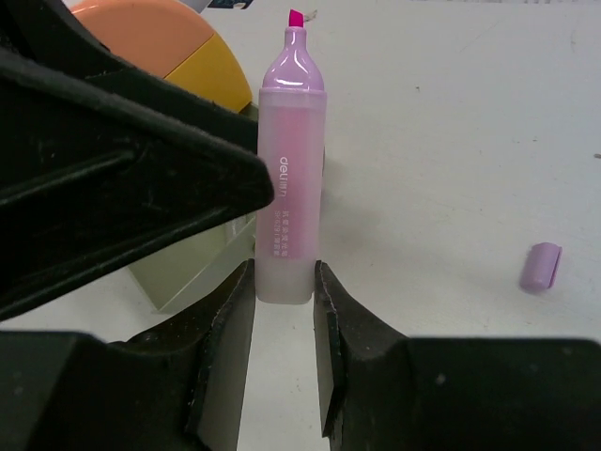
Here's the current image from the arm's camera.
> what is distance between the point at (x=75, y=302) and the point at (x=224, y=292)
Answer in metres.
0.462
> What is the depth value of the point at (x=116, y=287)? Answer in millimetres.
465
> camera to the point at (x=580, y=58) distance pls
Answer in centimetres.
40.5
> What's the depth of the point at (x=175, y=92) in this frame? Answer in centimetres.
15.7
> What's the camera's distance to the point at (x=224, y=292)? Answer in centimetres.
10.9
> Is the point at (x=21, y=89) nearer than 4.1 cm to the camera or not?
no
